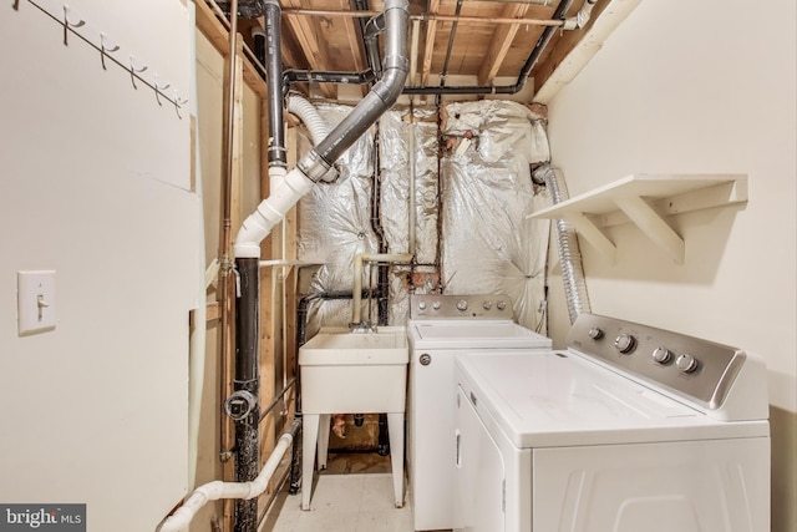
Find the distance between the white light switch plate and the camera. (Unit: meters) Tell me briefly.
Its depth is about 0.77 meters.
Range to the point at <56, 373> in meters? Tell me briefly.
0.80 meters, roughly.
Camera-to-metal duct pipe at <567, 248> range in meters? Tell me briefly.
1.80 meters, roughly.
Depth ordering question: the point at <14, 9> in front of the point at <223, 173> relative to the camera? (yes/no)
Yes
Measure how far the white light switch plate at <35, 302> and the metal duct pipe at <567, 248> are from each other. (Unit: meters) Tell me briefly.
Somewhere around 1.77 meters.
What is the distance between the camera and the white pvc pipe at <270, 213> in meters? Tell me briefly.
Maybe 1.41 meters.
